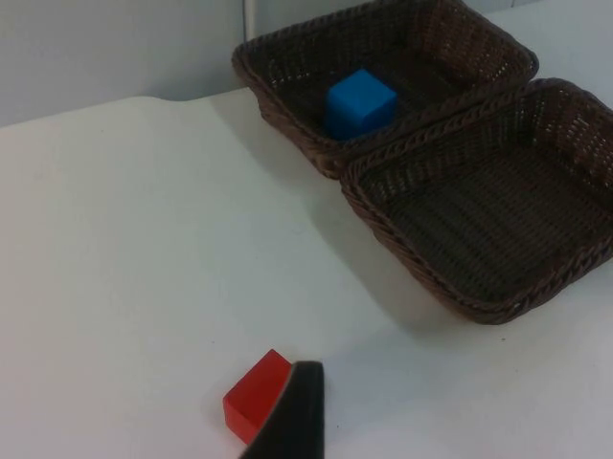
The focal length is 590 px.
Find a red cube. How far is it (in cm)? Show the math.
Location: (251, 400)
Edge pixels: (231, 429), (281, 355)
Size in the image = sqrt((281 - 231)^2 + (429 - 355)^2) = 89 px
Physical size: about 6.4 cm
Distance from the camera = focal length * physical size / size in the image = 590 * 6.4 / 89 = 42.4 cm
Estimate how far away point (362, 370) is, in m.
0.465
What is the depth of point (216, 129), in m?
0.641
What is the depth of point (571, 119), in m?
0.609
